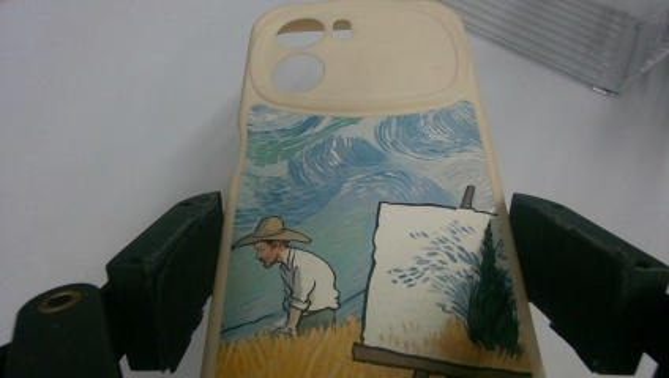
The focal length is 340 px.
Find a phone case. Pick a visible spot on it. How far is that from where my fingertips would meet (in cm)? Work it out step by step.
Where the fingertips would meet: at (363, 211), depth ≈ 11.4 cm
Phone case: at (368, 289), depth ≈ 7.9 cm
Forward = object depth − fingertip depth = 7.9 − 11.4 = -3.5 cm
Right of the fingertips ≈ -0.2 cm
Down from the fingertips ≈ 1.5 cm
Total distance = √(forward² + right² + down²) = √((-3.5)² + (-0.2)² + 1.5²) = 3.8 cm
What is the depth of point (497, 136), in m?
0.207
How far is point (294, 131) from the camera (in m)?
0.097
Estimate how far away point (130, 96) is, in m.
0.200
